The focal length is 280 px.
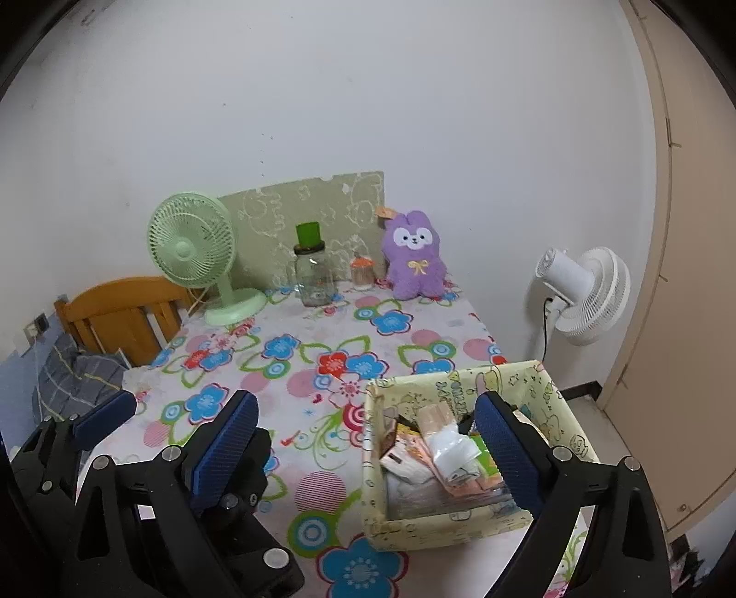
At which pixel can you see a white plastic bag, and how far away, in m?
(449, 448), 0.215 m

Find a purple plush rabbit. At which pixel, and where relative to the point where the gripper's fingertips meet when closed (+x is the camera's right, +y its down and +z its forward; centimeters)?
[414, 254], offset (10.7, -17.1, 48.5)

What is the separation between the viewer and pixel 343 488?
0.27 metres

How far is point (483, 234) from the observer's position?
0.71m

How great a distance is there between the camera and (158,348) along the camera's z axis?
0.86 metres

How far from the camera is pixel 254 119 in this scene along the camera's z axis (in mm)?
543

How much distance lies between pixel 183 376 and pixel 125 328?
0.66 metres

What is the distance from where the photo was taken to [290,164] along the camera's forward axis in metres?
0.61

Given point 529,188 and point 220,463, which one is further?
point 529,188

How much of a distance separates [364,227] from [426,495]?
625 millimetres

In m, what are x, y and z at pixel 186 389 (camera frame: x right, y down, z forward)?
(-0.324, 0.133, 0.424)

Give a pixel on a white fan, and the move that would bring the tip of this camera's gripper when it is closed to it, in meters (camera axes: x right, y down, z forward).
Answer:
(585, 293), offset (0.571, -0.093, 0.446)

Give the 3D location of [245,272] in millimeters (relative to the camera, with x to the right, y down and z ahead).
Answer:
(-343, -122, 750)

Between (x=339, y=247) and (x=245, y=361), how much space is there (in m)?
0.39

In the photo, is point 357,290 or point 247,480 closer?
point 247,480

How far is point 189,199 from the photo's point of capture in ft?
1.45

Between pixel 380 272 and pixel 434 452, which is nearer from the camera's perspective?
pixel 434 452

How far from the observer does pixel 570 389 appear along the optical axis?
1.07 m

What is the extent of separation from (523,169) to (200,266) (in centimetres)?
83.1

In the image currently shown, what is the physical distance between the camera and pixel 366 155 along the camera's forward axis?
24.01 inches

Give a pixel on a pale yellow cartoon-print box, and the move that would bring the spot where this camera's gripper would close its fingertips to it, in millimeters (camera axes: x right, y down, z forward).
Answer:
(460, 525), offset (63, 105, 16)
